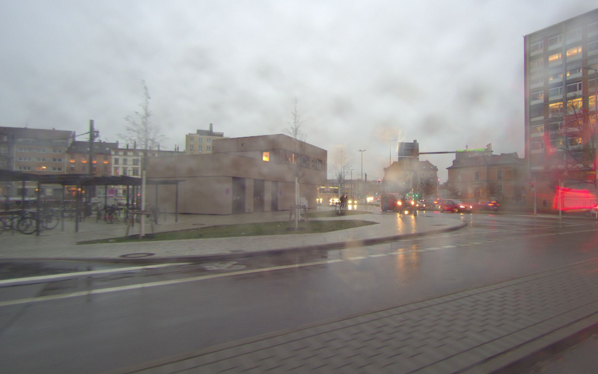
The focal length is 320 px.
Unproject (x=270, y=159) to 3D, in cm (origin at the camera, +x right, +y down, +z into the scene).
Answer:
(-268, -249, 3064)

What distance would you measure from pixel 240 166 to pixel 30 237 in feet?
51.0

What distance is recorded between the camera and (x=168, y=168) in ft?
88.0

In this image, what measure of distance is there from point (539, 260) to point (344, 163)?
21.0 m

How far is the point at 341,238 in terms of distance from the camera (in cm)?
1021

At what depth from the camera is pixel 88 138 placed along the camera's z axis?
81.8ft

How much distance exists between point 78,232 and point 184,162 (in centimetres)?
1305

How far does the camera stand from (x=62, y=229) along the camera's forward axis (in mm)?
14675

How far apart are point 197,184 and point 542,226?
95.2 ft

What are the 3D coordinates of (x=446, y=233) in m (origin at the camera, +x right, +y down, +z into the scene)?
(5.64, 1.71, 12.21)

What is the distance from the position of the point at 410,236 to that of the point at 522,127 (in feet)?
262

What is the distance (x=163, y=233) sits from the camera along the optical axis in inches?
530

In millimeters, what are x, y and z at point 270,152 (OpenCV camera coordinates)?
(-2885, -3372, 33142)

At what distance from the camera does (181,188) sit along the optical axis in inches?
1031

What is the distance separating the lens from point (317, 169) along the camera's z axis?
136 feet

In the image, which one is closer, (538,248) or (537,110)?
(538,248)

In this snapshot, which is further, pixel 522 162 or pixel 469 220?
pixel 522 162

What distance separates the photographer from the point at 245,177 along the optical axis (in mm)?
27160

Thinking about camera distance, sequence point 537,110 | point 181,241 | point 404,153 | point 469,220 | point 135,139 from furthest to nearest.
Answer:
point 537,110
point 469,220
point 404,153
point 135,139
point 181,241

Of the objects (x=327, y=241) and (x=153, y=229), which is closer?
(x=327, y=241)

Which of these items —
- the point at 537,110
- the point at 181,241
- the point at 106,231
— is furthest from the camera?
the point at 537,110

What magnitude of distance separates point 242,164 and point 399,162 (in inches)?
527

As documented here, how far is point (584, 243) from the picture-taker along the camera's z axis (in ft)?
83.2
